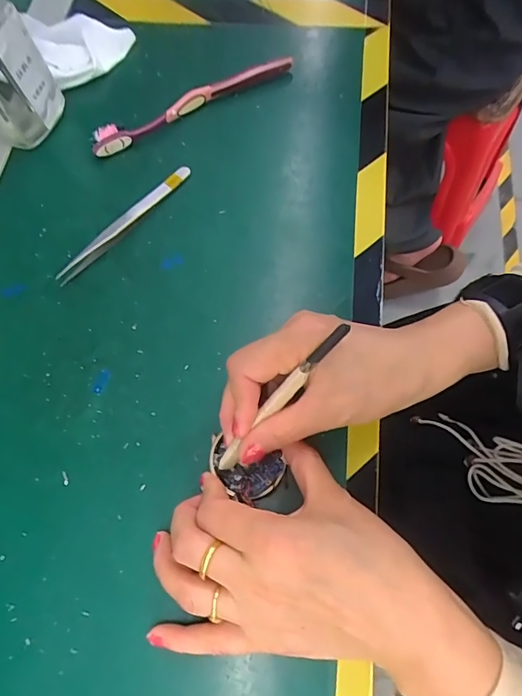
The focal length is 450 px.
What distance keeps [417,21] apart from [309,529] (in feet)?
2.350

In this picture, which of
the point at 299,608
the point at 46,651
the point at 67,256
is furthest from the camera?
the point at 67,256

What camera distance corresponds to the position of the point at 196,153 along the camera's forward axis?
35.5 cm

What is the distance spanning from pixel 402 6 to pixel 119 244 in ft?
1.837

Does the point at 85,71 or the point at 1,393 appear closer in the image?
the point at 1,393

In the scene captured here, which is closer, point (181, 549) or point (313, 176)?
point (181, 549)

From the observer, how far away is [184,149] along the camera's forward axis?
0.358 meters

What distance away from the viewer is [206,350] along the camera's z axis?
29.8cm

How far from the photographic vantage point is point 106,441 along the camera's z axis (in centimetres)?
27.8

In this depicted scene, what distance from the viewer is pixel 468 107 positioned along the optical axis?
0.753 m

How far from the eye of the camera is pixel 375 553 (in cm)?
20.4

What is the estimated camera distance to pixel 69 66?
0.389 metres

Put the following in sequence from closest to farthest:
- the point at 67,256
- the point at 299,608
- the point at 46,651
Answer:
1. the point at 299,608
2. the point at 46,651
3. the point at 67,256

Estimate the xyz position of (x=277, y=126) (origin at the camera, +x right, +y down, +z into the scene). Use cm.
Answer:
(1.4, -18.0, 36.9)

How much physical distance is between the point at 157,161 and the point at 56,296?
0.433 feet

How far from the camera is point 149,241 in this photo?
12.92 inches

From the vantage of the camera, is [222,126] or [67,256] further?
[222,126]

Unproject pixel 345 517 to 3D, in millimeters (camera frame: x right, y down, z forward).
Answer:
(41, 82, 220)

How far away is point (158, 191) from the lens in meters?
0.340

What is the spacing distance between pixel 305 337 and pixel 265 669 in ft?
0.556

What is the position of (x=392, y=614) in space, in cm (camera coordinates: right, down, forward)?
(5.7, 11.6, 19.7)

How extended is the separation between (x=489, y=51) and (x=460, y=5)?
3.31 inches

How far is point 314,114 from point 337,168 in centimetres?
5.8
